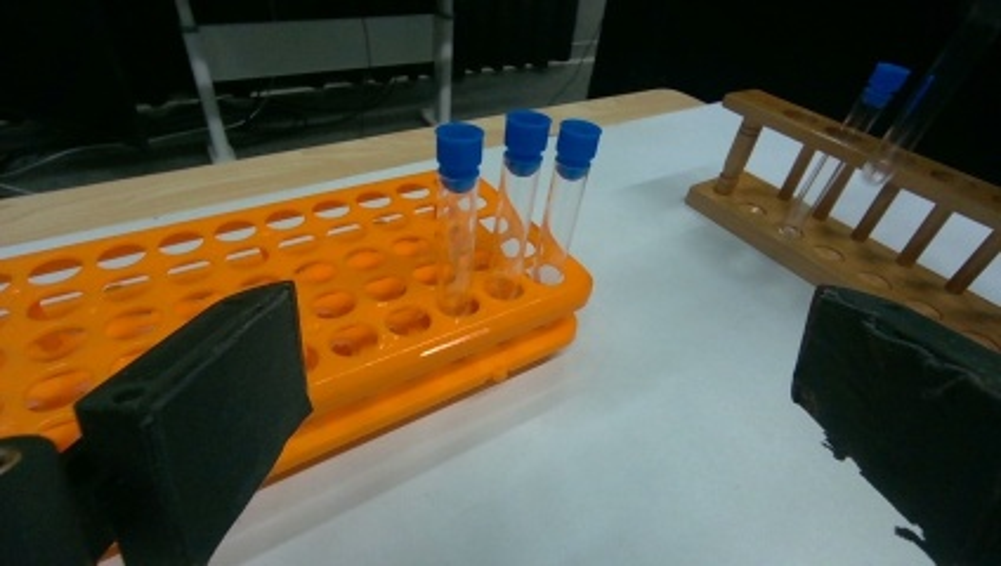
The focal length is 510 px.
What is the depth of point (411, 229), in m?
0.25
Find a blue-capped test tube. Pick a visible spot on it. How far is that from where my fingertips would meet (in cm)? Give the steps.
Where the fingertips would meet: pixel (544, 317), depth: about 11.4 cm
Blue-capped test tube: pixel (461, 135), depth: about 16.7 cm
Ahead = object depth - fingertip depth = 16.7 - 11.4 = 5.3 cm
Right of the fingertips: about -2.2 cm
Down from the fingertips: about -5.6 cm
Total distance = sqrt(ahead^2 + right^2 + down^2) = sqrt(5.3^2 + (-2.2)^2 + (-5.6)^2) = 8.0 cm
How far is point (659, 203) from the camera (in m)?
0.39
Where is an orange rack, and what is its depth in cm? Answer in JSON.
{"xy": [97, 295], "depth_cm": 19.7}
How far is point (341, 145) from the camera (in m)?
0.46
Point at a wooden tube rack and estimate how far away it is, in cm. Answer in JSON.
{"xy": [832, 255], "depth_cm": 33.4}
